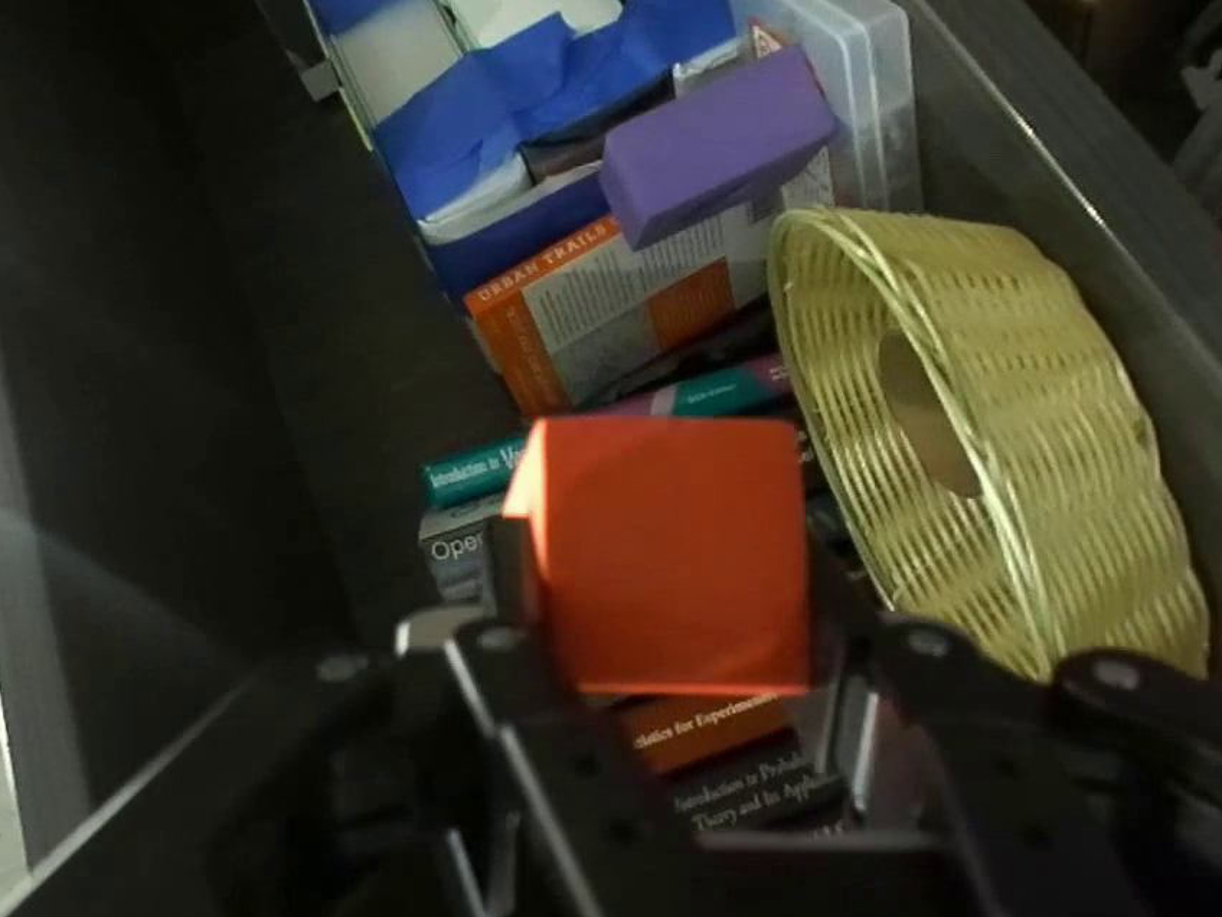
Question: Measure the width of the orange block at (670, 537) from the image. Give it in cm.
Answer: 4.0 centimeters

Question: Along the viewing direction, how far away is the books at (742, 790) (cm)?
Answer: 44.4 centimeters

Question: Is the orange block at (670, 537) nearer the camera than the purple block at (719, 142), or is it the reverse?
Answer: The orange block

